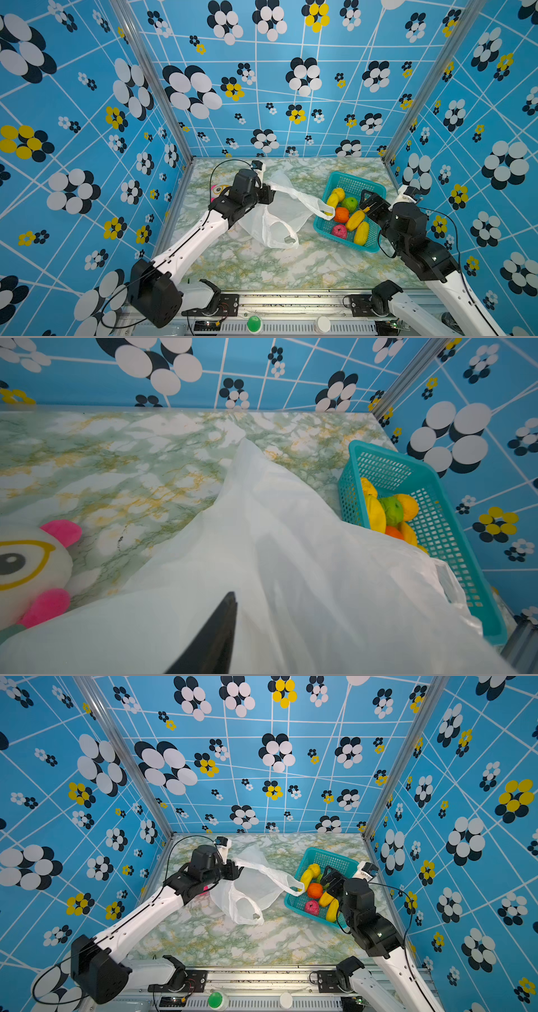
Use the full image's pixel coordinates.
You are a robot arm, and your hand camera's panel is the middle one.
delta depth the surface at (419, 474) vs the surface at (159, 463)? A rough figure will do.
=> 138 mm more distance.
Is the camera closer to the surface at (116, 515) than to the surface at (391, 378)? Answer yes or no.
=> Yes.
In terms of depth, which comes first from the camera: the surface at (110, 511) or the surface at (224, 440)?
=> The surface at (110, 511).
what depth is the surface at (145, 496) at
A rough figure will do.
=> I'd say 320 mm.
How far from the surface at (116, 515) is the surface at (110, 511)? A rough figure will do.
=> My estimate is 11 mm.
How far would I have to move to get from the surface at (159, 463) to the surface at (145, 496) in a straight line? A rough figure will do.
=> Just about 67 mm.
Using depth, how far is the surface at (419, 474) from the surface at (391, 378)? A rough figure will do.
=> My estimate is 349 mm.
